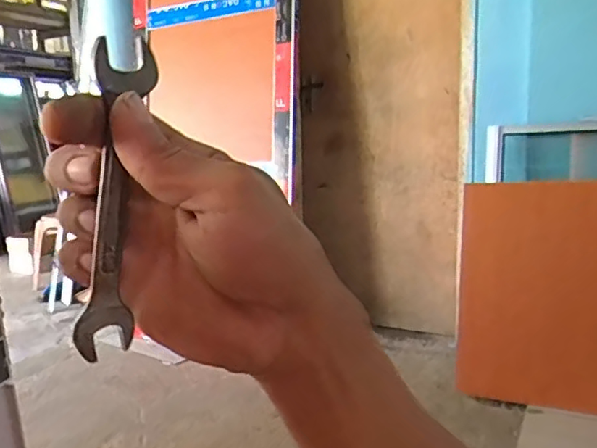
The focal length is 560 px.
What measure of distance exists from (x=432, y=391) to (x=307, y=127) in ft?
3.77

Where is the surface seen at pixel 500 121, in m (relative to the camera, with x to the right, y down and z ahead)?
(0.738, -0.375, 2.043)

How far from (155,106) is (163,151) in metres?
2.25

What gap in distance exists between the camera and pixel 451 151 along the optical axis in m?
2.10

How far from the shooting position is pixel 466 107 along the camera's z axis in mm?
2041

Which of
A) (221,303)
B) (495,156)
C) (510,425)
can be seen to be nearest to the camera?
(221,303)

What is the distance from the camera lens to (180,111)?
93.50 inches

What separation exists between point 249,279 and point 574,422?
165.6 centimetres

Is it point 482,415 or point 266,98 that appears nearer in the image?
point 482,415

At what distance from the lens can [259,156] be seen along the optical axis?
222.8cm

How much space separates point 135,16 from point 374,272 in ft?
4.96

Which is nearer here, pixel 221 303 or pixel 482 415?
pixel 221 303

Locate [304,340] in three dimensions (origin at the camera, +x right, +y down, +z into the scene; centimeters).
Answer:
(0.3, 5.1, 24.6)

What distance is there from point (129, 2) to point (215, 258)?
2.50m

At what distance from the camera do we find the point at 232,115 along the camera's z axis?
2.26 metres

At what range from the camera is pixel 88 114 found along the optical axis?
223 mm

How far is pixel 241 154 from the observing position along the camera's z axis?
227.7 cm

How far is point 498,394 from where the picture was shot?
2412 mm

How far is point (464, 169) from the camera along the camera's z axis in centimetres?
212.5

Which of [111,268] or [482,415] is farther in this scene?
[482,415]

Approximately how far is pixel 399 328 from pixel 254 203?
87.50 inches

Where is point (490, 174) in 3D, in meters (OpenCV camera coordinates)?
(0.717, -0.185, 2.083)

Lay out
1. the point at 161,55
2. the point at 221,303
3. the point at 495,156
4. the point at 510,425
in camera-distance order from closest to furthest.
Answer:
the point at 221,303 → the point at 510,425 → the point at 495,156 → the point at 161,55
